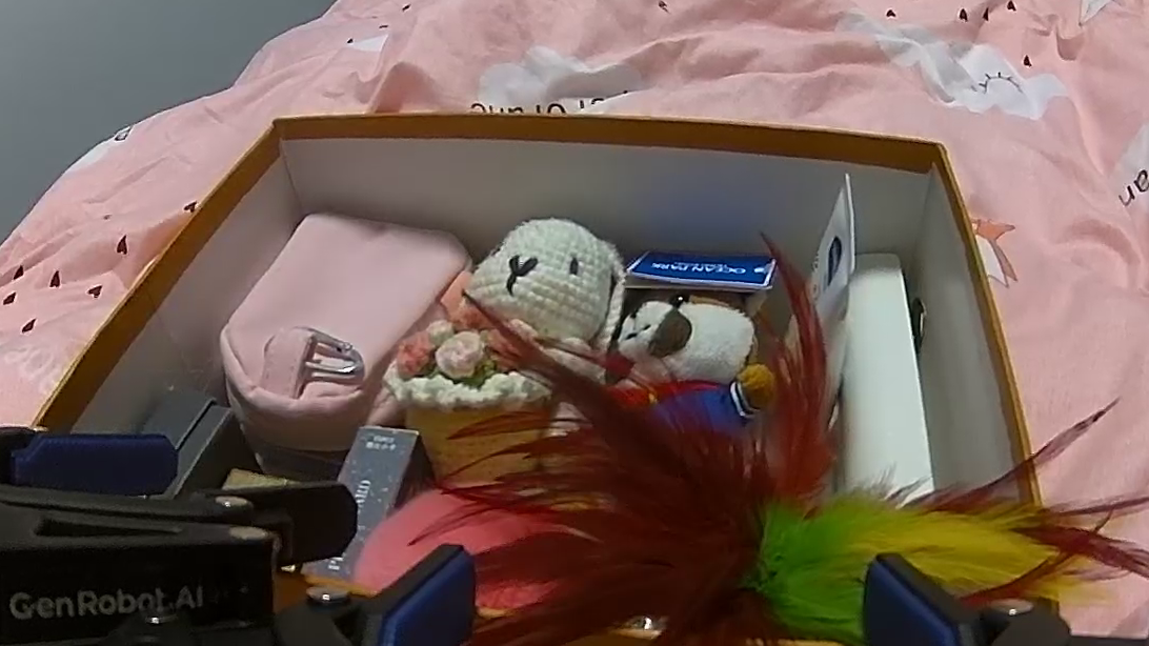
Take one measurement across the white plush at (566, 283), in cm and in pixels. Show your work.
True size ≈ 5.6 cm
Edges: (494, 250), (619, 308)
Size in the image = √((619 - 494)² + (308 - 250)²) = 138 px
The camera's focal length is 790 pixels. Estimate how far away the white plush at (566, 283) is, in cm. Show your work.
Distance = focal length × true size / size in the image = 790 × 5.6 / 138 = 32.1 cm
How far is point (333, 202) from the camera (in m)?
0.342
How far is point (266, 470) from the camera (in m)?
0.282
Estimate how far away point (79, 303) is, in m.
0.476
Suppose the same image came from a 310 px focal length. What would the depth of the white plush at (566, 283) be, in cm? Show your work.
Distance = focal length × true size / size in the image = 310 × 5.6 / 138 = 12.6 cm
